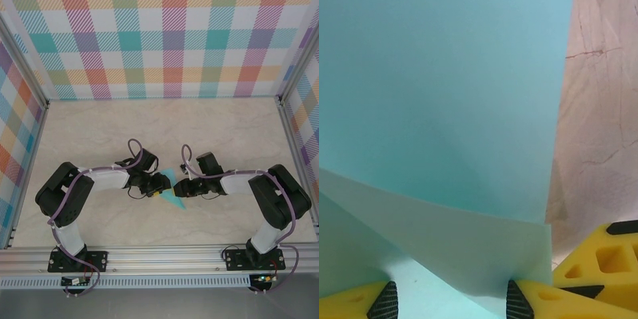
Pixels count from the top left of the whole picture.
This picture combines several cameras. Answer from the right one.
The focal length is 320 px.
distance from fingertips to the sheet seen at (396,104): 2 in
